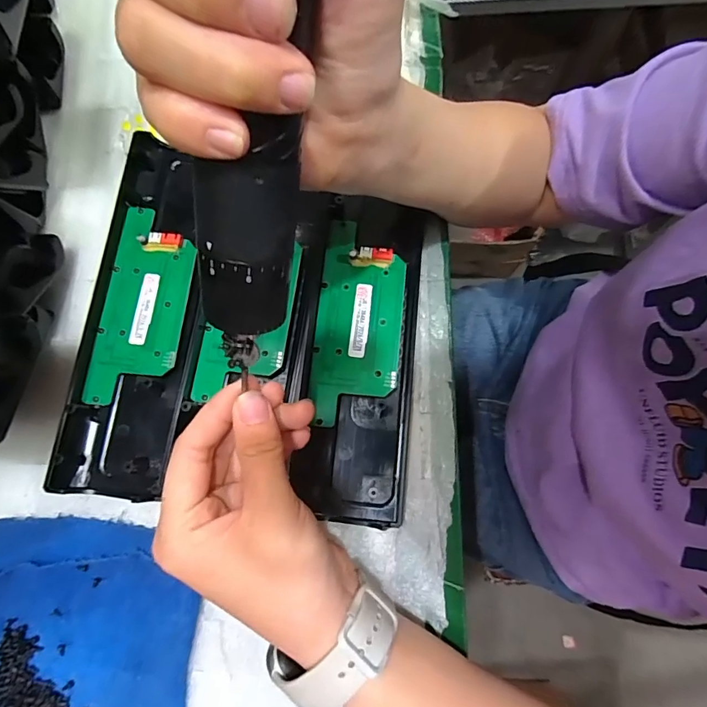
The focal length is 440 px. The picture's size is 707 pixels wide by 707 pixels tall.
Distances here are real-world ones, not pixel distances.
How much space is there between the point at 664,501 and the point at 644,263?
0.147 m

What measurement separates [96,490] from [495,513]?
336 millimetres

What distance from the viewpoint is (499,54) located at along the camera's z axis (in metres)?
0.834

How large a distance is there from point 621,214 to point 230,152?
0.260m

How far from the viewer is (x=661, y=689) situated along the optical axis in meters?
0.889

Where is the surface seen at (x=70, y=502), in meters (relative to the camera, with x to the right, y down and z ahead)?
(-0.177, 0.094, 0.276)

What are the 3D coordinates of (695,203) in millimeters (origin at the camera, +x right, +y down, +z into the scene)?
(198, -86, 249)

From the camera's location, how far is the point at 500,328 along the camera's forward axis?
1.437 ft

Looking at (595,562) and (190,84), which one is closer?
(190,84)

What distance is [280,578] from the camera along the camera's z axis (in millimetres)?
177

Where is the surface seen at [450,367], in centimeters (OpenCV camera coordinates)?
(6.4, 1.0, 28.9)

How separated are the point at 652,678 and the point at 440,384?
107.3 centimetres

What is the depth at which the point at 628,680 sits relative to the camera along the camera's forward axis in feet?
2.970

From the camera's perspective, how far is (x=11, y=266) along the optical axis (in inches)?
11.07

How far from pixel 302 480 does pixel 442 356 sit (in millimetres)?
120

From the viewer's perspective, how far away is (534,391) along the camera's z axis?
0.396m

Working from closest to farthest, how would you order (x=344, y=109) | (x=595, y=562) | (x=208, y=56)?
(x=208, y=56) < (x=344, y=109) < (x=595, y=562)

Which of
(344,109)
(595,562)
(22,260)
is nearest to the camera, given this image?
(344,109)

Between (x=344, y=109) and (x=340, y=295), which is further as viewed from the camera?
(x=340, y=295)

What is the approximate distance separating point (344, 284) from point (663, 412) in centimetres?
21.2

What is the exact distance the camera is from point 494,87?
0.821m

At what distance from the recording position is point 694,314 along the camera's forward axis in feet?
0.728

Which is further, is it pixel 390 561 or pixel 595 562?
pixel 595 562
